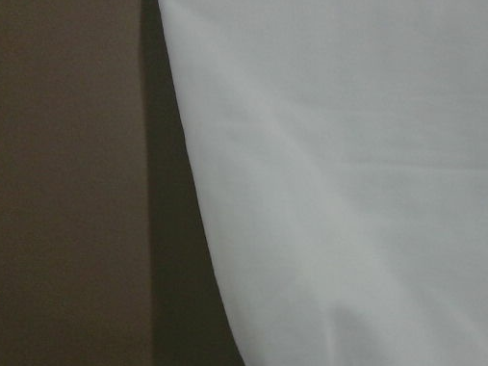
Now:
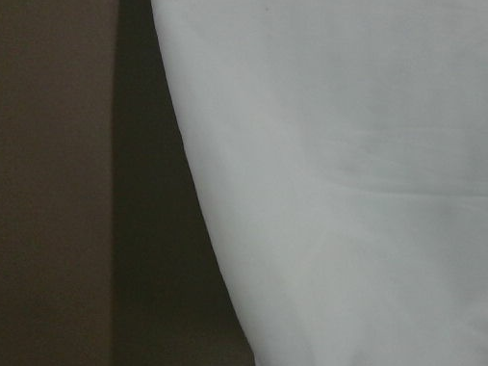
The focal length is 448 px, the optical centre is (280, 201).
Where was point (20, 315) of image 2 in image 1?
[19, 325]
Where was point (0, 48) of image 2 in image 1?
out of view
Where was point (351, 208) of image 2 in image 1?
[398, 199]
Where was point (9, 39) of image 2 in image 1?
[5, 3]
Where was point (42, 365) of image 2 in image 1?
out of view
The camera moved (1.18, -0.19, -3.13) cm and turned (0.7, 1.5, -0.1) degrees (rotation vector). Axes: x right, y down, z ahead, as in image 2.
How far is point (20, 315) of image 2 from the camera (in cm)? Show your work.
Same point in image 1: (19, 325)
Lens distortion: small
Without the rotation = (19, 325) rotated by (-0.7, -1.5, 0.1) degrees = (2, 332)
Disparity in x = 2 - 20 = -18 px
Pixels from centre = 2 - 280 = -278 px
Depth = (focal length * move right - pixels from centre * move ahead) / disparity = (448 * 1.18 - (-278) * (-3.13)) / (-18) = (528.64 - 870.14) / (-18) = -341.5 / (-18) = 19.0 cm
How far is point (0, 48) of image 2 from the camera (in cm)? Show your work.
Same point in image 1: out of view, so can't triangulate
Estimated depth ≈ 20.3 cm
